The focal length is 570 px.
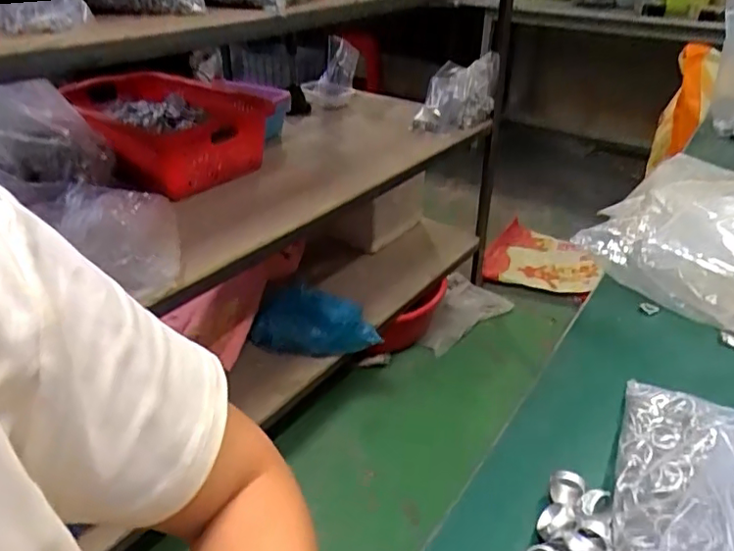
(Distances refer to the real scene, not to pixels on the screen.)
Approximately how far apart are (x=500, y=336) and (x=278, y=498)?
53.11 inches

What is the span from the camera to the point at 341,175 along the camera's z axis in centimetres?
111.4

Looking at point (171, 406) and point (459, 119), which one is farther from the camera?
point (459, 119)

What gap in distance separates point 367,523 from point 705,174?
97.8 cm

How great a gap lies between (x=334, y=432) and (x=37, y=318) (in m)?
1.302

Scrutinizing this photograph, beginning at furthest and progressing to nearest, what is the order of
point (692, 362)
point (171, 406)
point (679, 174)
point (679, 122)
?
point (679, 122) > point (679, 174) > point (692, 362) > point (171, 406)

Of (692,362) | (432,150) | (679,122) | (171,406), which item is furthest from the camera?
(679,122)

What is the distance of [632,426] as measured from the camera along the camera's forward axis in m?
0.447

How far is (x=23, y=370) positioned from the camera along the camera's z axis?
0.202 meters

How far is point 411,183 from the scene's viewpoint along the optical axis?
1198 mm

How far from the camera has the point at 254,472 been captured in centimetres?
32.8

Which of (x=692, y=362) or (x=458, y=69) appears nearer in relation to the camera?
(x=692, y=362)

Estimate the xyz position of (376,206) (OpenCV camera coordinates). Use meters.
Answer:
(0.024, -0.168, 1.387)

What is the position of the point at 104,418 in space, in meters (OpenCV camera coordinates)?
(-0.113, 0.061, 0.246)

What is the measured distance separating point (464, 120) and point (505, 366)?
0.653 m

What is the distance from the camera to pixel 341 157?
1172 millimetres

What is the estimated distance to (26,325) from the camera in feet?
0.665

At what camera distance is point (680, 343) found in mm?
570

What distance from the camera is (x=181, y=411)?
285 millimetres

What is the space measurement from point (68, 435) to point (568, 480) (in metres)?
0.321

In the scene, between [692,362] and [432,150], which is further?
[432,150]

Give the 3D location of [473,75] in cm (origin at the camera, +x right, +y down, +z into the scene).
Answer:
(22.2, -41.6, 119.0)

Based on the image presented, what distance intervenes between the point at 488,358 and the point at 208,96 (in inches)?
37.74
